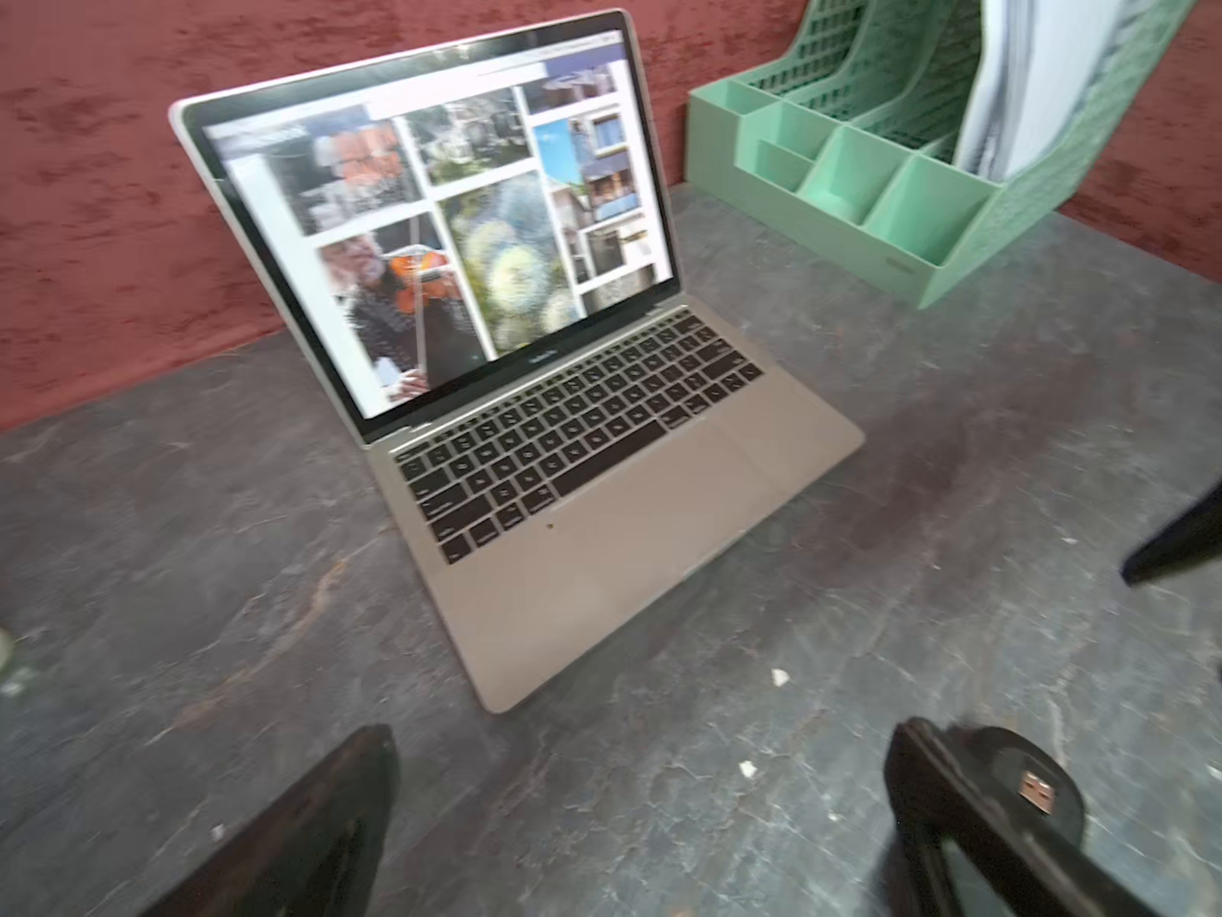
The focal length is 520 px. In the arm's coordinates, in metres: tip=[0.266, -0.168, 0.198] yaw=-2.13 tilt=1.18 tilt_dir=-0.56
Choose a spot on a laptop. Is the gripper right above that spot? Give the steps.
Laptop: at (436, 189)
Spot straight below the gripper: (650, 853)
Gap right in the picture ≈ -0.141 m
Gap up in the picture ≈ 0.336 m
Picture right, in the arm's axes = (cos(yaw), sin(yaw)) = (cos(-2.13), sin(-2.13)) = (-0.531, -0.848)
Picture up, in the arm's axes = (-sin(yaw), cos(yaw)) = (0.848, -0.531)
Move = gap right × picture right + gap up × picture up = -0.141 × (-0.531, -0.848) + 0.336 × (0.848, -0.531) = (0.360, -0.059) m
Goal = tip + move = (0.266, -0.168) + (0.360, -0.059) = (0.626, -0.227) m
Length of the move = √(0.360² + (-0.059)²) = 0.365 m
Lined up (within 0.02 m)? 0.365 ≥ 0.02, so no
